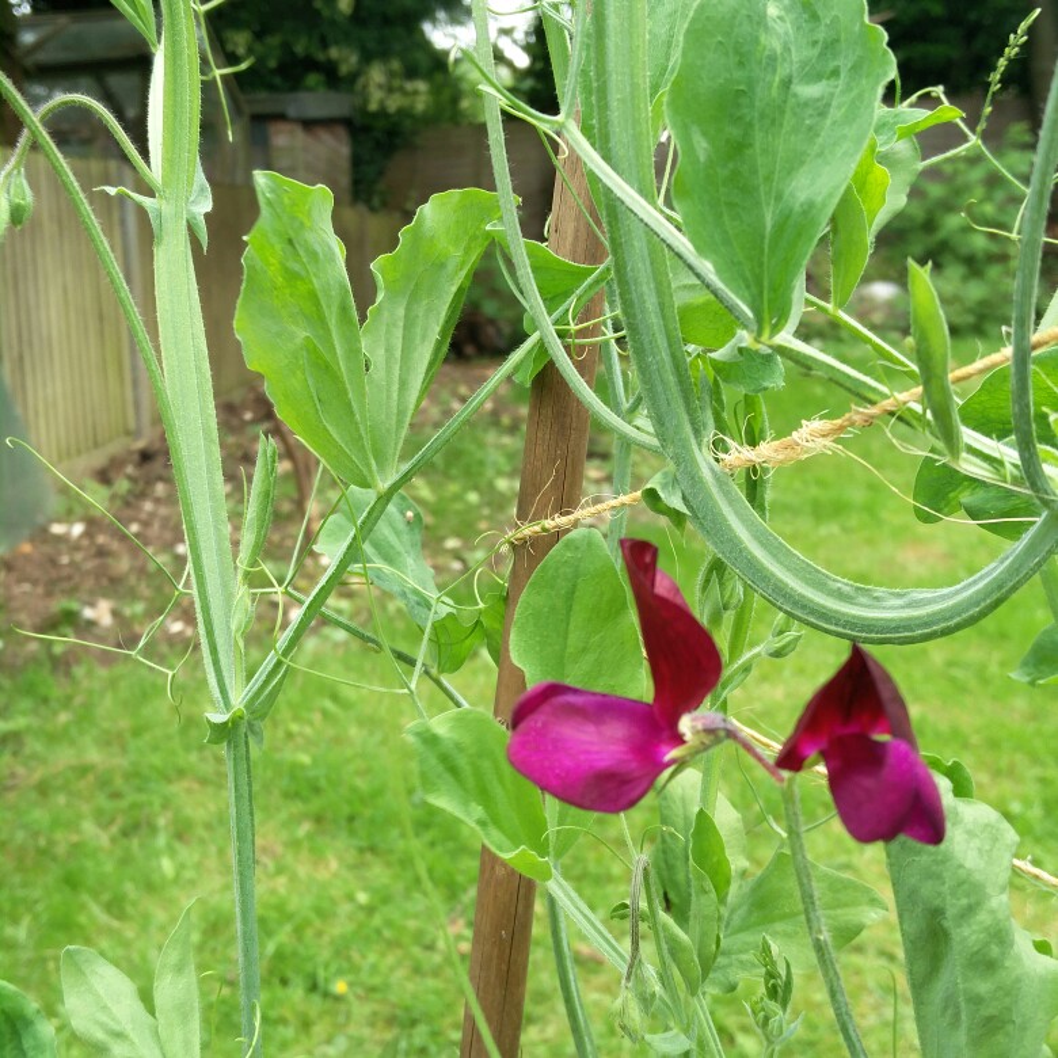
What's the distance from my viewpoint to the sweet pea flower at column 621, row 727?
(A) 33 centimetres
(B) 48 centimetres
A
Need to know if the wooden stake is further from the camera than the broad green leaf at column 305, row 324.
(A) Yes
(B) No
A
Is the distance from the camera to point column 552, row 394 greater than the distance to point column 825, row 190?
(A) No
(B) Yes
B
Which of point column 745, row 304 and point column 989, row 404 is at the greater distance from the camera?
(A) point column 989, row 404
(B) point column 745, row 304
A
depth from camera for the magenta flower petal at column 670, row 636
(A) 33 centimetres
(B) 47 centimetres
A
